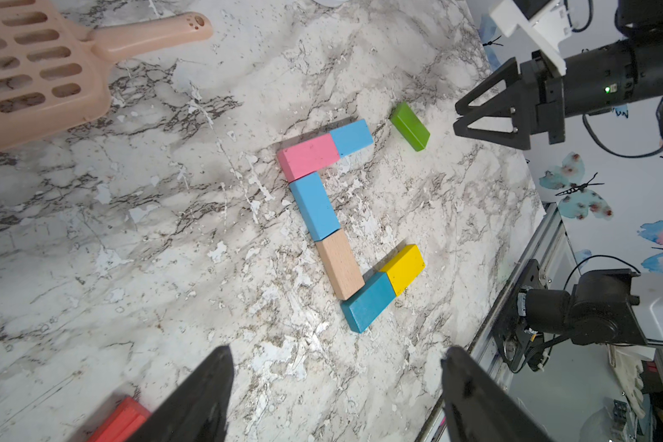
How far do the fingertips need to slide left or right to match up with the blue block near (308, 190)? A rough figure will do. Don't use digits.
Three centimetres to the left.
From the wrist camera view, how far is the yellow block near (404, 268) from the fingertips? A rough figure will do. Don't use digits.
Twenty-five centimetres.
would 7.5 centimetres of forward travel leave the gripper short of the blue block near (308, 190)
Yes.
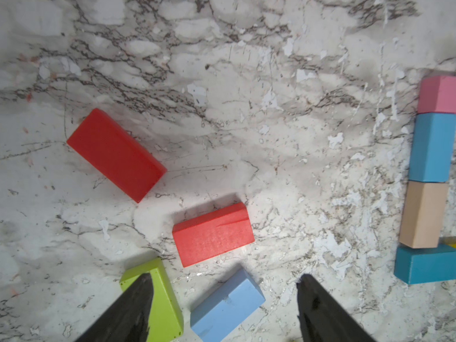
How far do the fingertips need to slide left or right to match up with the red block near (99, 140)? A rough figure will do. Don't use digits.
Eight centimetres to the left.
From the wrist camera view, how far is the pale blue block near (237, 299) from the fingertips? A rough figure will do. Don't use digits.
Nine centimetres.
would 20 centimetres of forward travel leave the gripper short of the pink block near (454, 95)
No.
